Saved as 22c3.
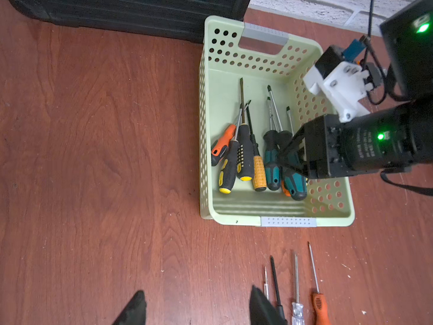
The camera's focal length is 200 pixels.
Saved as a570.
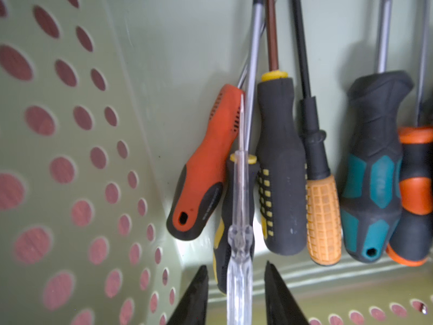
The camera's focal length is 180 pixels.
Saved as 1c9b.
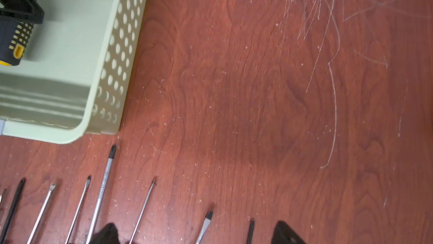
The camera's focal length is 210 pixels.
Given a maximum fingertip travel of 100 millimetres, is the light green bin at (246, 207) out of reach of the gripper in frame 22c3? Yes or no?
Yes
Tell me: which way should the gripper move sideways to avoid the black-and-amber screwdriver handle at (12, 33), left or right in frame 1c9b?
right
